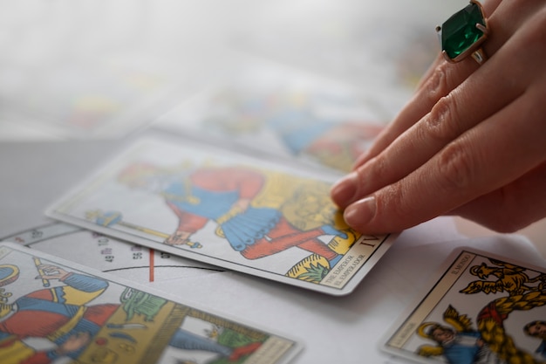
Prompt: Tell me how far into the scene the tarot card near (225, 215) sits, measured from the camera. I need it in cm. Answer in a sentence.
Response: The picture puts the tarot card near (225, 215) at a depth of 32.7 cm.

Prompt: Report the depth value at the spot at (421, 250). I need it in cm. Answer in a sentence.
Response: The picture puts the spot at (421, 250) at a depth of 31.1 cm.

Prompt: How much more remote from the camera is the spot at (180, 95) than the spot at (497, 259)? I need it in cm. Answer in a sentence.
Response: The depth offset of the spot at (180, 95) relative to the spot at (497, 259) is 11.1 cm.

Prompt: Next, the distance between the tarot card near (225, 215) and the spot at (290, 242). I need it in cm. Answer in a sentence.
Response: The vector from the tarot card near (225, 215) to the spot at (290, 242) has a length of 2.7 cm.

Prompt: how far away is the spot at (421, 250) from the spot at (497, 259)
I need it in cm. Answer in a sentence.
Response: The straight-line distance between the spot at (497, 259) and the spot at (421, 250) is 2.3 cm.

